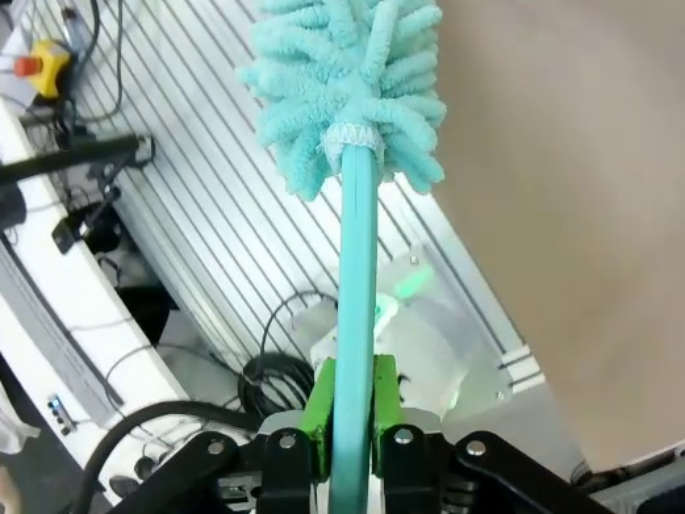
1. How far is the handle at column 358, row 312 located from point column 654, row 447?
17.5 inches
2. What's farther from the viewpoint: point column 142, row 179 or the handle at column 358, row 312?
point column 142, row 179
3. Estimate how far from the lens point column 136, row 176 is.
29.3 inches
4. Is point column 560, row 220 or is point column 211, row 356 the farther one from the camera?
point column 211, row 356
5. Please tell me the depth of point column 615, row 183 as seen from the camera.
13.0 inches
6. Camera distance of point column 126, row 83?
26.8 inches
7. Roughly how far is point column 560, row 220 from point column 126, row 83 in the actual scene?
25.9 inches
